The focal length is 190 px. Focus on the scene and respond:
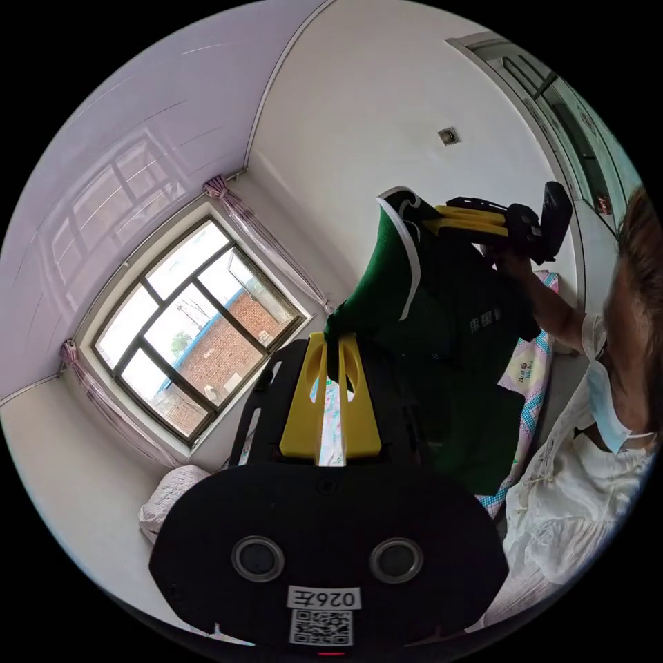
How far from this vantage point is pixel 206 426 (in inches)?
75.01

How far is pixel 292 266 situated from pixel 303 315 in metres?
0.707

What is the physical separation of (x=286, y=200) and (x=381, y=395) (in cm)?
247.9

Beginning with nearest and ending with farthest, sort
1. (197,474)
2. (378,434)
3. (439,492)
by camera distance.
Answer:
1. (439,492)
2. (378,434)
3. (197,474)

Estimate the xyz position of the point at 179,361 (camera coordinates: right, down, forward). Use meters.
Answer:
(-1.752, 0.269, 1.759)

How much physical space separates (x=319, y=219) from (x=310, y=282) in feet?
2.347

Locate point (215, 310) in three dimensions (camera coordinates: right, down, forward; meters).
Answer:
(-1.366, -0.310, 1.958)

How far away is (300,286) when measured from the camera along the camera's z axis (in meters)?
2.251

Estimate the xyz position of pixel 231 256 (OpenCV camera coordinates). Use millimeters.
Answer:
(-1240, -966, 2008)

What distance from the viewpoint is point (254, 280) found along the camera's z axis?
223.3cm

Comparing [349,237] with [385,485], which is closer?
[385,485]

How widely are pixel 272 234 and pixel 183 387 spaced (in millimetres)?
1975

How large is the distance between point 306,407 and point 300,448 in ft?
0.059

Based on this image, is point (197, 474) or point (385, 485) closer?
point (385, 485)

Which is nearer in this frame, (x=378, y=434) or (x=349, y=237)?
(x=378, y=434)

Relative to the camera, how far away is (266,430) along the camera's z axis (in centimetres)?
6.7

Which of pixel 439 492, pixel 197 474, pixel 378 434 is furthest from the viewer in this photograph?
pixel 197 474

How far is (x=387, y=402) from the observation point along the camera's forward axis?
0.078 m

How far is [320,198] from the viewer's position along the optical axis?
1636mm

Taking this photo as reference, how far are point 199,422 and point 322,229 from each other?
2.717m

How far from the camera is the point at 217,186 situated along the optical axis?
55.49 inches

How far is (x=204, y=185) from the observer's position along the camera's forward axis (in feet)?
4.291

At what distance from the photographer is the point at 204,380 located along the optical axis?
1.934 metres
